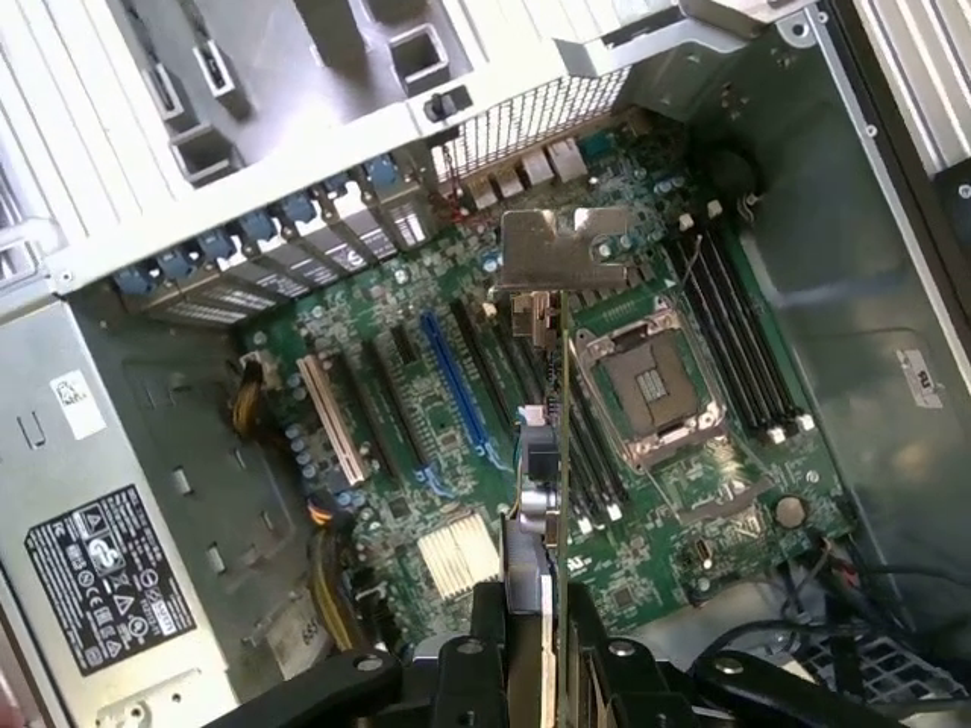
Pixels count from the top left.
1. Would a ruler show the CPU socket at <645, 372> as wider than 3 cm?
yep
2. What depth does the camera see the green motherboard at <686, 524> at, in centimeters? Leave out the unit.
38.4
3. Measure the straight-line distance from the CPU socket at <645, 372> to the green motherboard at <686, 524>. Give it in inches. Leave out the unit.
4.0
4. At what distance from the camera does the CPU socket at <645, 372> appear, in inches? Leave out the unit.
15.2
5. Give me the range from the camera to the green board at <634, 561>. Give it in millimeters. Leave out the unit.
384
